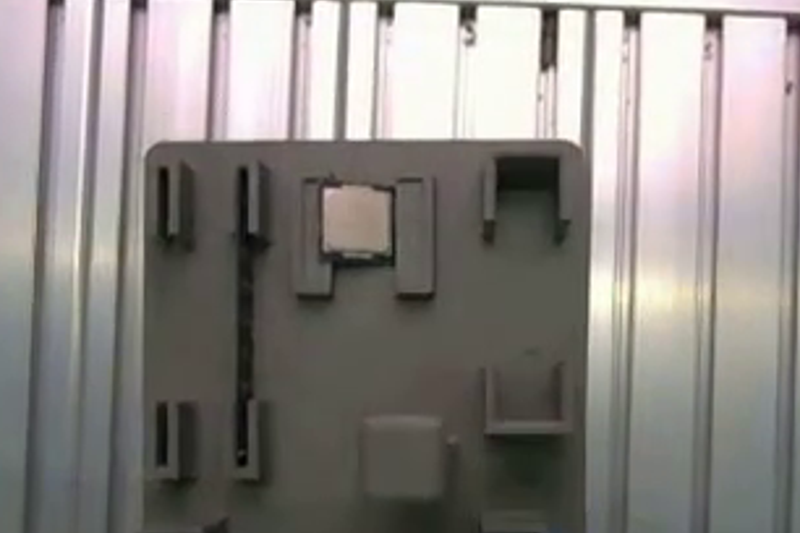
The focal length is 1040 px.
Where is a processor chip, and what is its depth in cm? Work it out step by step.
Pixel: (356, 218)
Edges: (356, 184), (356, 259)
Size in pixels = 259 - 184 = 75 px
Actual size ≈ 3.5 cm
Depth = focal length × actual size / size in pixels = 1040 × 3.5 / 75 = 48.5 cm
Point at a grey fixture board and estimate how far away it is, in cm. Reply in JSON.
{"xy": [362, 372], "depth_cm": 48.9}
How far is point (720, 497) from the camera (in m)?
0.500
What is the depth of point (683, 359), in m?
0.502
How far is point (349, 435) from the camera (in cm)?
48.8
